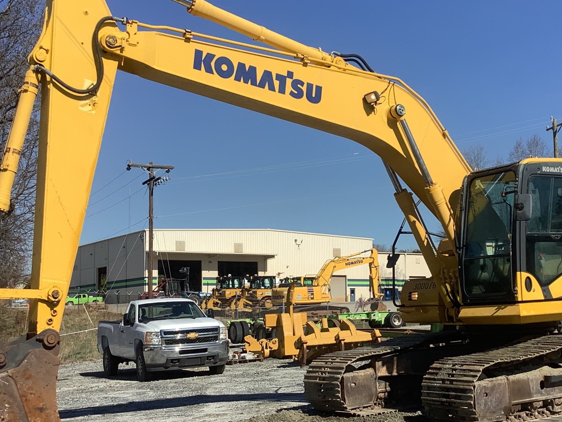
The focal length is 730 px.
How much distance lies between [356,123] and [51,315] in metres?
4.19

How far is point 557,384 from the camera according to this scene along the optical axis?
8441 millimetres

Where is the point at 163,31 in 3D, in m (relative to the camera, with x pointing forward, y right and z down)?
(7.85, -1.22, -1.88)

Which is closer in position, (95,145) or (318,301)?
(95,145)

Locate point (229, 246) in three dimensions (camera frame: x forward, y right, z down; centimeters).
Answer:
(6184, -427, 301)

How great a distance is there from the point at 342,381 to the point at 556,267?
2.93 meters

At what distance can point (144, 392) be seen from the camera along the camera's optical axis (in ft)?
45.1

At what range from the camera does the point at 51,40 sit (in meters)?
7.20

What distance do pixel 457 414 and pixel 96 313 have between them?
125 ft

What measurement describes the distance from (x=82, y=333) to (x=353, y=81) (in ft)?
70.0

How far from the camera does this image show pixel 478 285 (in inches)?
333

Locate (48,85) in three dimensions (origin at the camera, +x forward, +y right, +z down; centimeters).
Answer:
(712, -216, -118)

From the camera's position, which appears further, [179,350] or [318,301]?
[318,301]

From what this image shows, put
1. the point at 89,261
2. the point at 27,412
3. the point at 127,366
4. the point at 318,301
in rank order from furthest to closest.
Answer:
1. the point at 89,261
2. the point at 318,301
3. the point at 127,366
4. the point at 27,412

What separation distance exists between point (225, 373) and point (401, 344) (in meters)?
8.11

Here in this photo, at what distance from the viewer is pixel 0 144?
25534mm

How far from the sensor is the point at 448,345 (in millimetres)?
9704

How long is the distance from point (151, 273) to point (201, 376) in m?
25.4

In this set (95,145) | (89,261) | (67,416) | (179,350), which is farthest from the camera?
(89,261)

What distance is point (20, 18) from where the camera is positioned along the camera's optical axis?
1025 inches

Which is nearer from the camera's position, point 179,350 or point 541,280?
point 541,280

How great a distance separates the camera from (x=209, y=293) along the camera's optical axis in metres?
60.3

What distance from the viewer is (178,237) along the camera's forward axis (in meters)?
60.9
